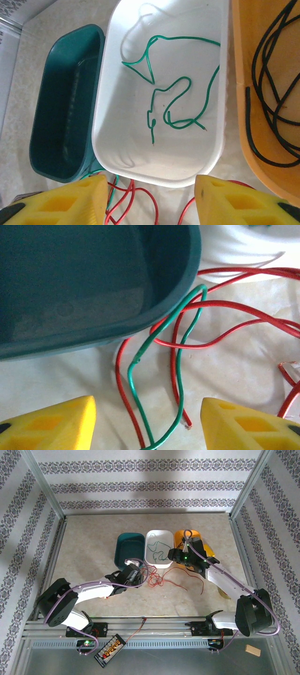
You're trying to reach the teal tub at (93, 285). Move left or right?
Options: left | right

left

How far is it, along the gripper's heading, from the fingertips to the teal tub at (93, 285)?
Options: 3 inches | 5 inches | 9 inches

3 inches

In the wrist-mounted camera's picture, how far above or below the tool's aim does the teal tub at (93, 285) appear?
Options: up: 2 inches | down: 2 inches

up: 2 inches

